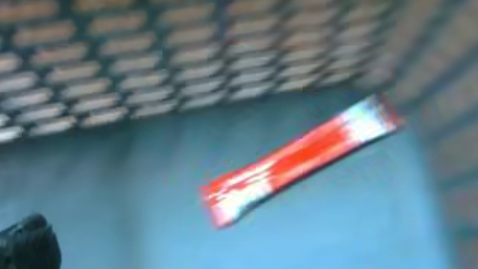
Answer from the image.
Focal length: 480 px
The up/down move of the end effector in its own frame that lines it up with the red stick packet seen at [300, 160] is 148 mm down.
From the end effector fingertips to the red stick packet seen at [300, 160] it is 274 mm.
